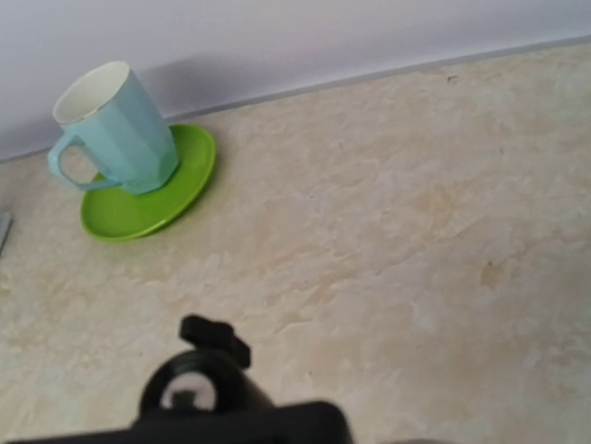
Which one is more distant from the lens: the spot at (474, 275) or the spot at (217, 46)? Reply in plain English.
Looking at the spot at (474, 275) and the spot at (217, 46), the one further back is the spot at (217, 46).
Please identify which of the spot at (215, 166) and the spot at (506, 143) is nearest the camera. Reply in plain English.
Between the spot at (215, 166) and the spot at (506, 143), the one closer to the camera is the spot at (506, 143).
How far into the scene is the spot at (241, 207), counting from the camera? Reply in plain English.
Measured from the camera, the spot at (241, 207) is 49.0 cm away.
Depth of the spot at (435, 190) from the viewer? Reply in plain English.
Measured from the camera, the spot at (435, 190) is 42.2 cm away.
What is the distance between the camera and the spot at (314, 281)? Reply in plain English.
The distance from the camera to the spot at (314, 281) is 40.9 cm.
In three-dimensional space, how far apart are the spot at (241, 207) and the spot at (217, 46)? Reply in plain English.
The straight-line distance between the spot at (241, 207) and the spot at (217, 46) is 19.4 cm.
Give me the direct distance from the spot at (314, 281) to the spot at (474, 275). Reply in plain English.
The distance of the spot at (314, 281) from the spot at (474, 275) is about 11.4 cm.
